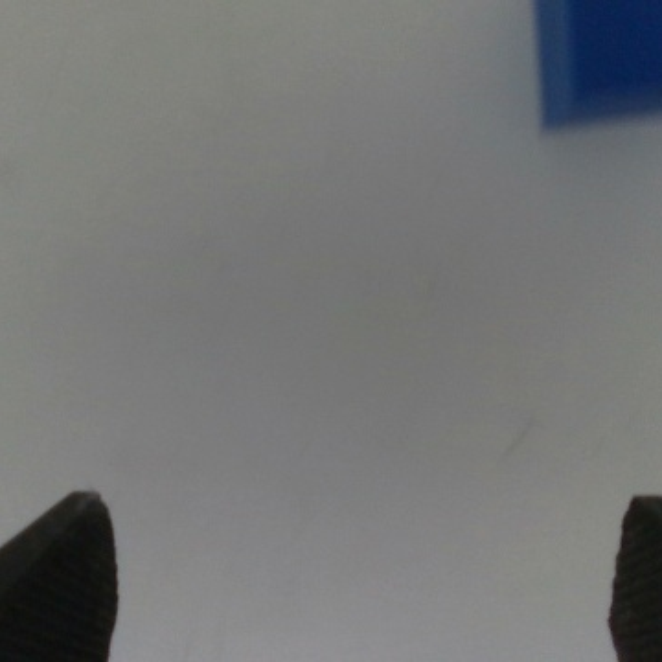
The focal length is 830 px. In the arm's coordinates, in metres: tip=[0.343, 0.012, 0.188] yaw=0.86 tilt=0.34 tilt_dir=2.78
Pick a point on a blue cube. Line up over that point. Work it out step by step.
Blue cube: pixel (640, 56)
Spot straight below the gripper: (401, 402)
Error right in the image ≈ 0.066 m
Error up in the image ≈ 0.104 m
Image right, in the arm's axes = (cos(yaw), sin(yaw)) = (cos(0.86), sin(0.86)) = (0.652, 0.758)
Image up, in the arm's axes = (-sin(yaw), cos(yaw)) = (-0.758, 0.652)
Move = error right * image right + error up * image up = 0.066 * (0.652, 0.758) + 0.104 * (-0.758, 0.652) = (-0.036, 0.118) m
Target = tip + move = (0.343, 0.012) + (-0.036, 0.118) = (0.307, 0.130) m
Length of the move = sqrt((-0.036)^2 + 0.118^2) = 0.123 m
Lined up before the move (within 0.02 m)? 0.123 >= 0.02, so no
